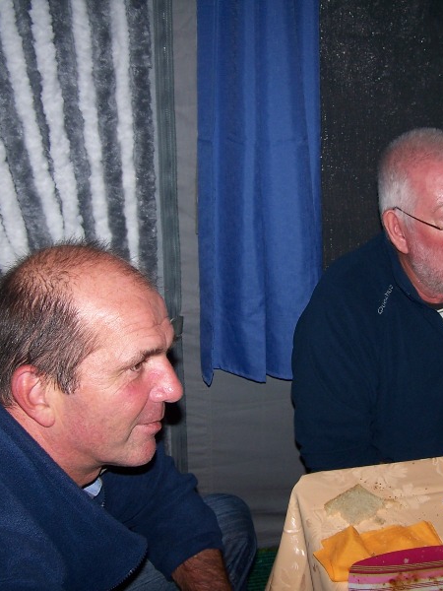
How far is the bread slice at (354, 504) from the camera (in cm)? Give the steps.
Endpoints: (324, 506), (385, 503)
True size ≈ 8.3 cm
Apparent size = sqrt((385 - 324)^2 + (506 - 503)^2) = 61 px
Focal length ≈ 860 px
Distance = focal length * true size / apparent size = 860 * 8.3 / 61 = 117.0 cm
